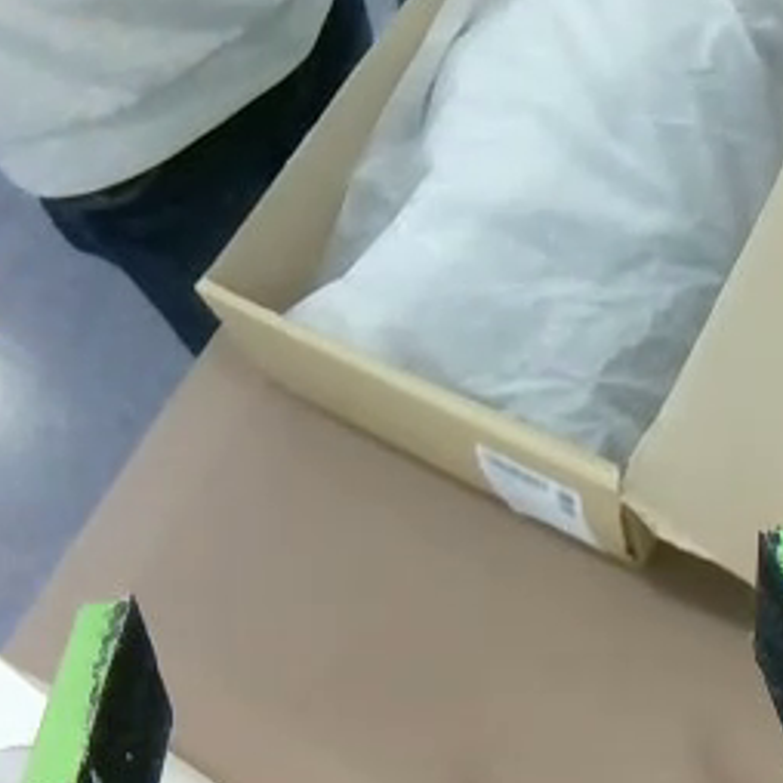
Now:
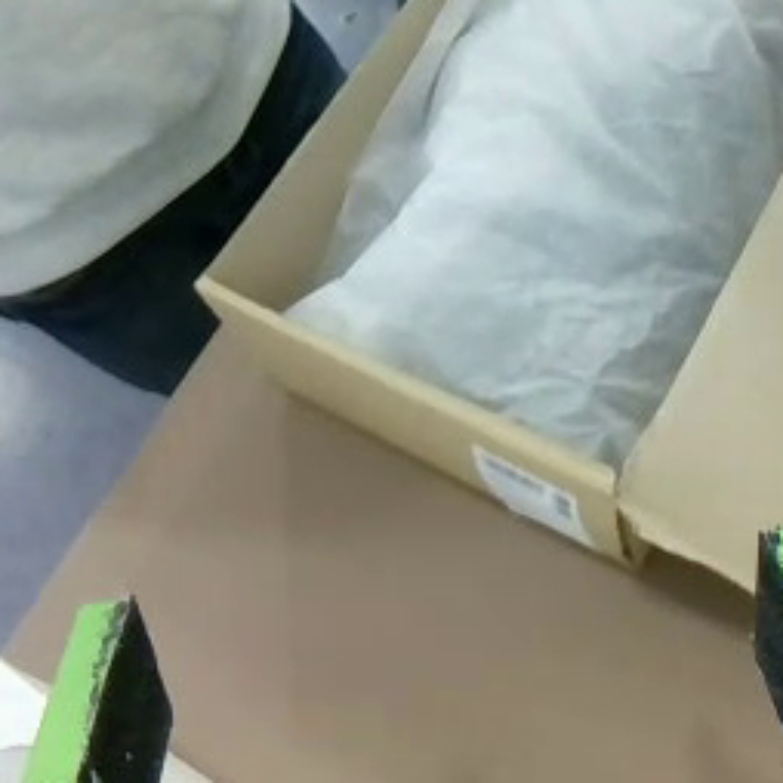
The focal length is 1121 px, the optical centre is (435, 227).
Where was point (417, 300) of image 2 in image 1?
[417, 299]
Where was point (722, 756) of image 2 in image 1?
[721, 755]
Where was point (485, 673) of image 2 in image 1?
[485, 672]
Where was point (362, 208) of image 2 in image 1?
[362, 208]
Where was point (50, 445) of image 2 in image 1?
[51, 445]
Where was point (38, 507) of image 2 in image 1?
[39, 506]
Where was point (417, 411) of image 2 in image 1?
[417, 410]
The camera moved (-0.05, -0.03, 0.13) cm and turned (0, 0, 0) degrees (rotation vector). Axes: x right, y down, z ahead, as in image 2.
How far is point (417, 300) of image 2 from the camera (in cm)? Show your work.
Same point in image 1: (417, 299)
Lens distortion: small
Without the rotation = (417, 299) rotated by (0, 0, 0) degrees = (417, 299)
Shift in y = 299 − 300 = -1 px, too small to triangulate
Depth ≈ 49.2 cm
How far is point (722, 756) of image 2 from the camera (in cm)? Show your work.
Same point in image 1: (721, 755)
Lens distortion: too large to triangulate
Depth ≈ 44.6 cm
